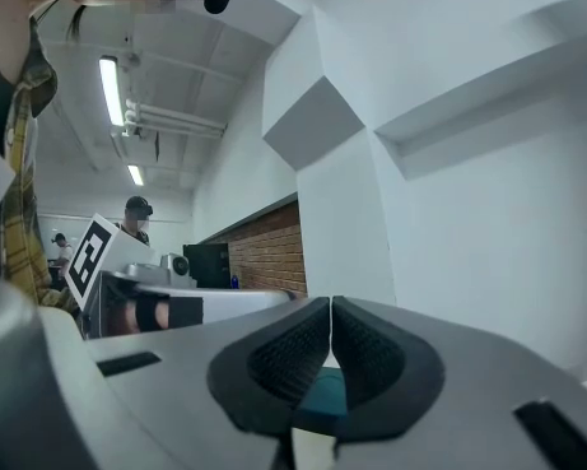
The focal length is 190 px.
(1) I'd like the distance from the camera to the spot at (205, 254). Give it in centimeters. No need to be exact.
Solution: 165 cm
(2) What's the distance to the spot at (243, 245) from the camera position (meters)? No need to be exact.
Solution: 1.95 m
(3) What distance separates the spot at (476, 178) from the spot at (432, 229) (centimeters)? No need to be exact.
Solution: 20 cm
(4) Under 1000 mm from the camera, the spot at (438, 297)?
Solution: yes
